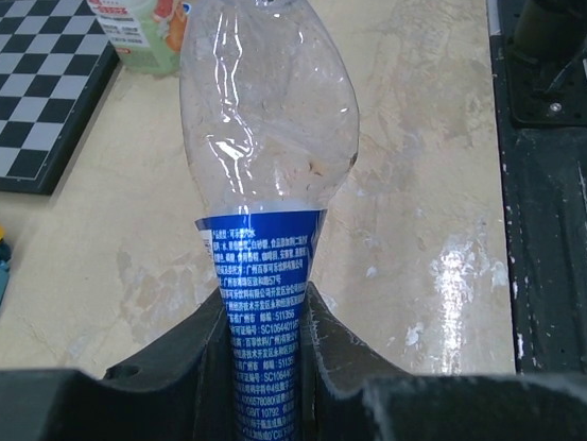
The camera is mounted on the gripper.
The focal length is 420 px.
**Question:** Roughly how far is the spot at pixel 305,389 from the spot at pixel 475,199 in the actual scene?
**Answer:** The actual distance between the spot at pixel 305,389 and the spot at pixel 475,199 is close to 12.5 in.

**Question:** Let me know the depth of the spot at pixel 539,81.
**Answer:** In this image, the depth of the spot at pixel 539,81 is roughly 15.7 in.

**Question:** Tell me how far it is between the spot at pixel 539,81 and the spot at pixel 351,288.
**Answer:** Taking depth into account, the spot at pixel 539,81 and the spot at pixel 351,288 are 10.9 in apart.

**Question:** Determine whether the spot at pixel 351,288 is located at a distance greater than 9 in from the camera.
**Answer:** yes

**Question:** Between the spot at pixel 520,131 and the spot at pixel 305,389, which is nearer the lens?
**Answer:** In the depth comparison of the spot at pixel 305,389 and the spot at pixel 520,131, the closer one is the spot at pixel 305,389.

